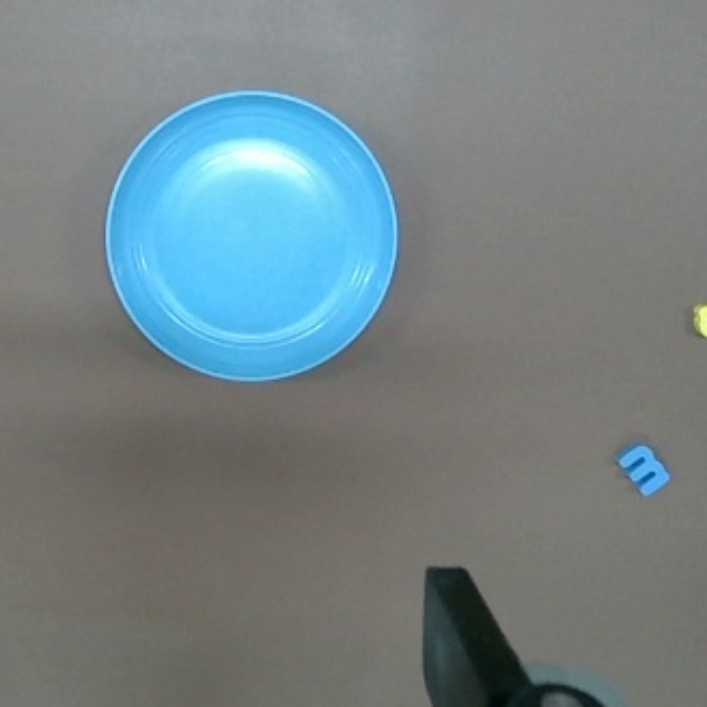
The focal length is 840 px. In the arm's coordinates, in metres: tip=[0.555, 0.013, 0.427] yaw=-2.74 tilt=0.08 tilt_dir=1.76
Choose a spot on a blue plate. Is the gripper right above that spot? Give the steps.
Blue plate: pixel (253, 223)
Going straight down, the gripper lands at: (228, 259)
Gap right in the picture ≈ 0.018 m
Gap up in the picture ≈ 0.024 m
Picture right, in the arm's axes = (cos(yaw), sin(yaw)) = (cos(-2.74), sin(-2.74)) = (-0.920, -0.391)
Picture up, in the arm's axes = (-sin(yaw), cos(yaw)) = (0.391, -0.920)
Move = gap right × picture right + gap up × picture up = 0.018 × (-0.920, -0.391) + 0.024 × (0.391, -0.920) = (-0.007, -0.029) m
Target = tip + move = (0.555, 0.013) + (-0.007, -0.029) = (0.548, -0.016) m
Distance to move = √((-0.007)² + (-0.029)²) = 0.030 m
Lined up (within 0.02 m)? 0.030 ≥ 0.02, so no
